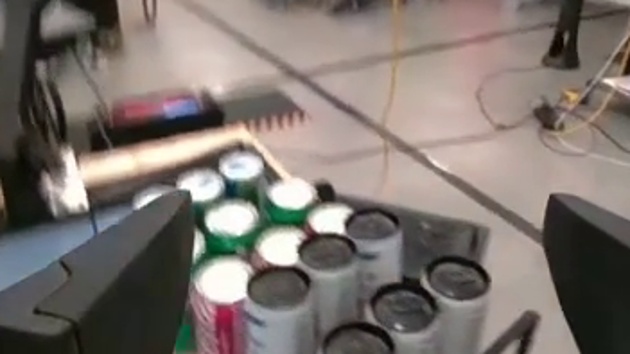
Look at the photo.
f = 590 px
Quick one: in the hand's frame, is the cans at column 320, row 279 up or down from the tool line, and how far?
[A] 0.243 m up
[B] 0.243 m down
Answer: B
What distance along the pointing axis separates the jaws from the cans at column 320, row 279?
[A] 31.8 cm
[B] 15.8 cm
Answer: A
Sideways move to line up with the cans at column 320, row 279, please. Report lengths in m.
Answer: 0.012 m to the left
